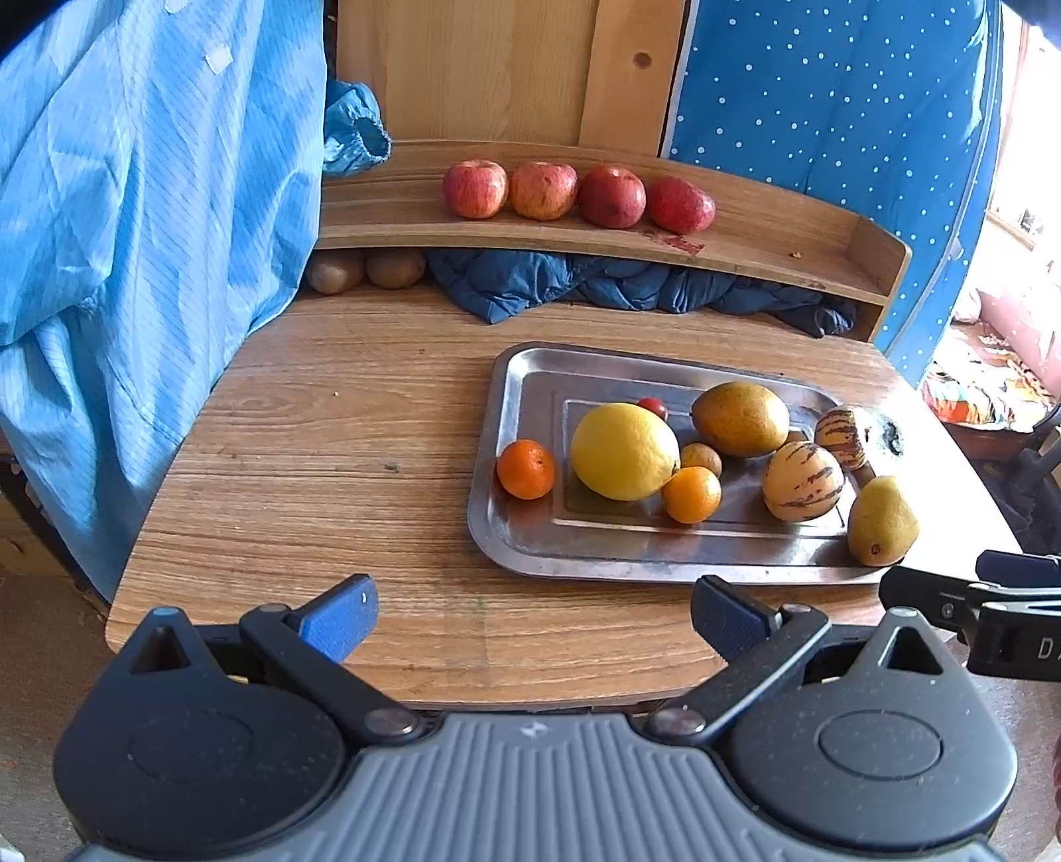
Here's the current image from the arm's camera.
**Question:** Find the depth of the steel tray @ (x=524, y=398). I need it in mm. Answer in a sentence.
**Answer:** From the viewpoint of this photo, the steel tray @ (x=524, y=398) is 353 millimeters away.

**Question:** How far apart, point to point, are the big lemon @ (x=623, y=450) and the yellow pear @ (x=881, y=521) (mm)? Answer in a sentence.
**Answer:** A string stretched from the big lemon @ (x=623, y=450) to the yellow pear @ (x=881, y=521) would measure 170 millimeters.

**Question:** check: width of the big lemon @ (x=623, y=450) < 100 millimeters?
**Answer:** Yep

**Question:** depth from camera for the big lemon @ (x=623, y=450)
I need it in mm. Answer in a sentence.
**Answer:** The camera sees the big lemon @ (x=623, y=450) at a depth of 263 millimeters.

